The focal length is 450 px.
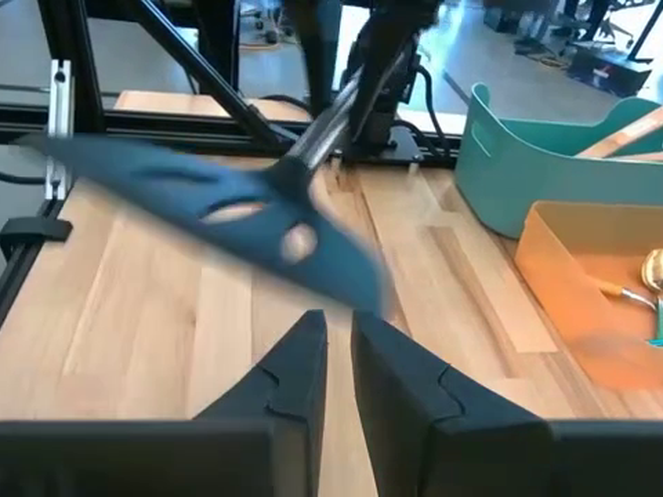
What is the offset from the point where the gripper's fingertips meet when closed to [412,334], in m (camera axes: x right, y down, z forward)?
(0.067, 0.057, 0.289)

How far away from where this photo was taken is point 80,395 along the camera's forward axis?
30.4 centimetres

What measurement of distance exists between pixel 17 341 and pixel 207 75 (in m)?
0.338

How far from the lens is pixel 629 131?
0.564m

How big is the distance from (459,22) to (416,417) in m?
5.647

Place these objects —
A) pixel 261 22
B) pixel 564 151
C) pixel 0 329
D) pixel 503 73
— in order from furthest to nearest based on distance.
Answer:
pixel 503 73, pixel 261 22, pixel 564 151, pixel 0 329

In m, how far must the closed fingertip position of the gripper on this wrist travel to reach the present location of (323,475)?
0.225

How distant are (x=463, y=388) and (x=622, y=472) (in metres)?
0.031

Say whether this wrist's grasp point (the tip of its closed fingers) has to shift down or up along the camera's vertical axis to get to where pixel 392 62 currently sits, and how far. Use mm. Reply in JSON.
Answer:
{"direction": "up", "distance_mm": 119}

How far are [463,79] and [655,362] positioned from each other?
3619 millimetres

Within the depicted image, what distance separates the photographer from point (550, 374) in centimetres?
38.9

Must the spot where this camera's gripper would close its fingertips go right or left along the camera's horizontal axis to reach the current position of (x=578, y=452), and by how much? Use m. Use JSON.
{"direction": "right", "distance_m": 0.016}

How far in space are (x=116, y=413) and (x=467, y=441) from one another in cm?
31.0

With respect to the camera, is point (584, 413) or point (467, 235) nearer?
point (584, 413)

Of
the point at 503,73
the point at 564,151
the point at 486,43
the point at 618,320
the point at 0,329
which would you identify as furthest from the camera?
the point at 486,43

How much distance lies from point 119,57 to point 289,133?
267.0cm

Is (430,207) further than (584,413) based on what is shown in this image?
Yes

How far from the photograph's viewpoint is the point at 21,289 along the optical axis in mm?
363

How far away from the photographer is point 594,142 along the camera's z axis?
64.2 cm

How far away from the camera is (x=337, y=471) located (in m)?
0.296

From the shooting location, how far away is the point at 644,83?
372.2 cm

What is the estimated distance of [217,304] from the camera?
0.387 meters

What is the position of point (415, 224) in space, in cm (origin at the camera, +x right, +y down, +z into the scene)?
(9.5, -2.8, 52.4)

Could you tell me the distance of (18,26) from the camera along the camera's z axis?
10.181 ft

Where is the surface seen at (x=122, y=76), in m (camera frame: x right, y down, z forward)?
(-1.196, -0.983, 2.476)

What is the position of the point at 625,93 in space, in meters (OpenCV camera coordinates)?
(2.354, -1.250, 3.727)

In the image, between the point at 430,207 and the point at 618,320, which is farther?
the point at 430,207
